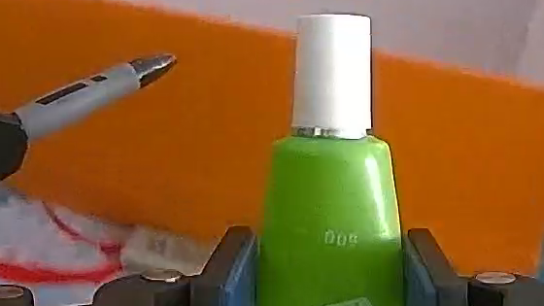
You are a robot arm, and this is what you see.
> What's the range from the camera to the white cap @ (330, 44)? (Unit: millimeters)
136 millimeters.
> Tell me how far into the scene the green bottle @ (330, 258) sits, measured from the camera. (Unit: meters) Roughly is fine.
0.12 meters.
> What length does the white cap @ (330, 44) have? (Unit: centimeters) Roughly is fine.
2 centimeters.
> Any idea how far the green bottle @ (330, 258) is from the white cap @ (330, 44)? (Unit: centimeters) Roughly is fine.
4 centimeters.
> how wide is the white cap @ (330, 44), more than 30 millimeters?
No.
